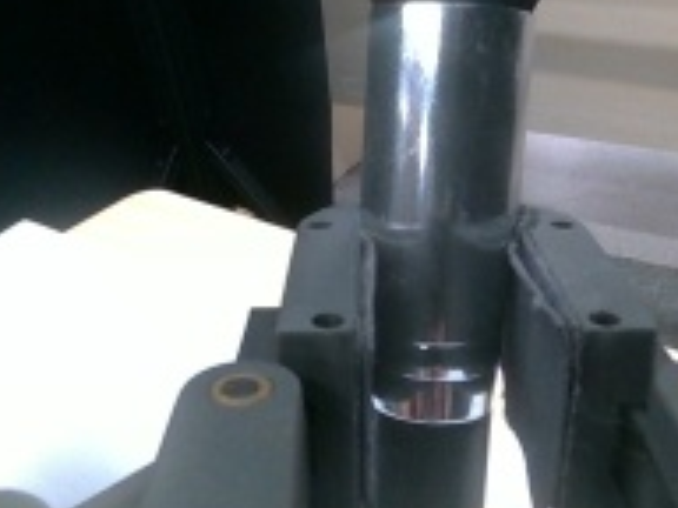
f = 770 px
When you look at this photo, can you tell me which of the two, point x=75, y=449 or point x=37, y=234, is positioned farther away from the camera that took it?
point x=37, y=234

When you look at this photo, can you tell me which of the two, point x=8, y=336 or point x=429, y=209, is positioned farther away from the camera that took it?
point x=8, y=336

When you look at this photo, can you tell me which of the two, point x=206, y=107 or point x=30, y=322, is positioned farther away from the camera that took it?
point x=206, y=107

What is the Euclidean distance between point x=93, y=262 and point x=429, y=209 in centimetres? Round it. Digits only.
43

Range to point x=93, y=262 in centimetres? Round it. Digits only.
48

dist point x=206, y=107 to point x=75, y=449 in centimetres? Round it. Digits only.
120

